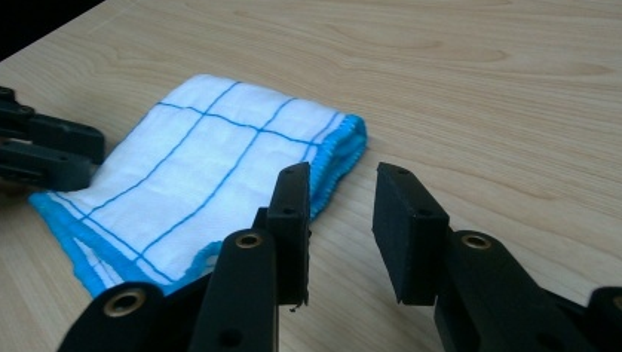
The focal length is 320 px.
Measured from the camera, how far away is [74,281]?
167 millimetres

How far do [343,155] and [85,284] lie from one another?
0.453 feet

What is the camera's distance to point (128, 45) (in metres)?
0.345

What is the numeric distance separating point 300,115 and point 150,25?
0.297 metres

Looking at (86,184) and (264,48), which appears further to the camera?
(264,48)

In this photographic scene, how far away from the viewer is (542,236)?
12.8 cm

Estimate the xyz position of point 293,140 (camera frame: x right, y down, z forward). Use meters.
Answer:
(-0.009, -0.018, 0.162)

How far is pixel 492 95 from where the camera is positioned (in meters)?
0.180

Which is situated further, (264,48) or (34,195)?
(264,48)

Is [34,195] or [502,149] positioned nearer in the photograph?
[502,149]

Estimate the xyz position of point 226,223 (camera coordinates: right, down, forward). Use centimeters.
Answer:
(-3.9, 2.2, 14.9)

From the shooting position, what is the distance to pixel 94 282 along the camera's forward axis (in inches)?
5.91

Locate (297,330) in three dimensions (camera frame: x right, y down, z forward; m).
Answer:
(-0.005, 0.061, 0.128)

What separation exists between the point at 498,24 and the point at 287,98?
0.157 meters

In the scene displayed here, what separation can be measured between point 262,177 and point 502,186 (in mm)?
111

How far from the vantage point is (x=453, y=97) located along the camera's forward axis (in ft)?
0.610

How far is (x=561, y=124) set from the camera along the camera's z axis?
15.8cm

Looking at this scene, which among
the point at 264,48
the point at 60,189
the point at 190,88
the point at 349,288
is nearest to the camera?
the point at 349,288

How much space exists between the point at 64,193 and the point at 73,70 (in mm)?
229

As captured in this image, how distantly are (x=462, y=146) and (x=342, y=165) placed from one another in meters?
0.062

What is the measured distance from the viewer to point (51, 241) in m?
0.189

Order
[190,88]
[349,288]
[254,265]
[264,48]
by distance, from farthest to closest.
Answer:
[264,48] > [190,88] > [349,288] > [254,265]

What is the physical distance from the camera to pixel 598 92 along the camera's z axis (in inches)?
6.46
